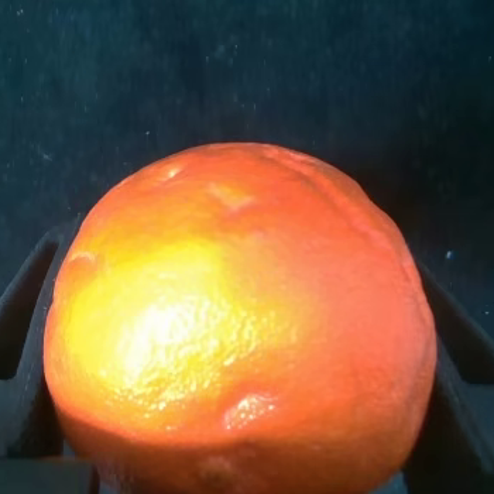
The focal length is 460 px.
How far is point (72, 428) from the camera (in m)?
0.070
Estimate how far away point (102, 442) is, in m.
0.067
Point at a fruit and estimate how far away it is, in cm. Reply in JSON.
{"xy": [239, 343], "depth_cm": 5.8}
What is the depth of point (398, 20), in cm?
9.5
